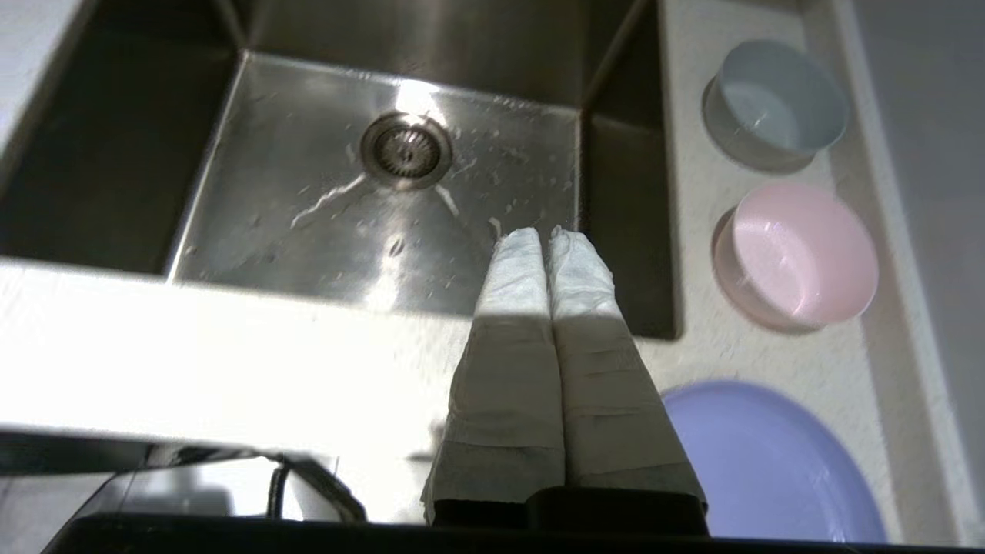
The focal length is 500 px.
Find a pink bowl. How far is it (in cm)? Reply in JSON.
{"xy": [796, 255], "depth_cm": 42.9}
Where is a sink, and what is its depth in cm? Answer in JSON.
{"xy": [308, 215], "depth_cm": 61.3}
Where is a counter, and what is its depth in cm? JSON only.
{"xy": [708, 191], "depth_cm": 44.2}
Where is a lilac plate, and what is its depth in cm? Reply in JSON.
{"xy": [762, 469], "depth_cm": 35.6}
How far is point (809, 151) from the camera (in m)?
0.426
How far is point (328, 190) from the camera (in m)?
0.629
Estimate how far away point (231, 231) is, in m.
0.589
